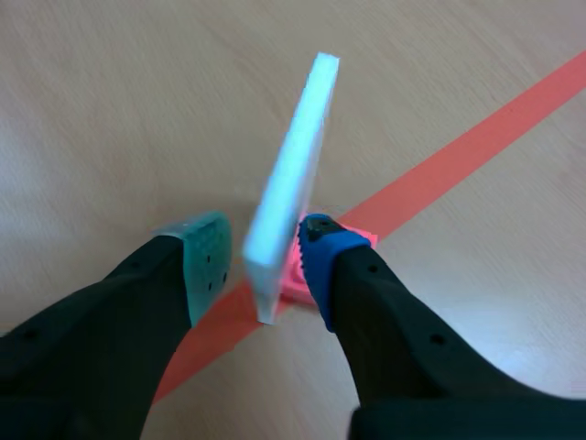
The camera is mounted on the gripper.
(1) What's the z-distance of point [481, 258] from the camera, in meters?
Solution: 0.178 meters from the camera.
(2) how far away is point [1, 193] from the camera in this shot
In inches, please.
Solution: I'd estimate 6.4 inches.
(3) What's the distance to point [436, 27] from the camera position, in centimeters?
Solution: Approximately 23.8 centimeters.
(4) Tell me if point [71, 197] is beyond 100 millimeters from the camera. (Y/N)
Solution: Y.
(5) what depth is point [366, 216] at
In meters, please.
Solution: About 0.180 meters from the camera.
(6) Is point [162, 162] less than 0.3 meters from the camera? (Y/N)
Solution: Y.
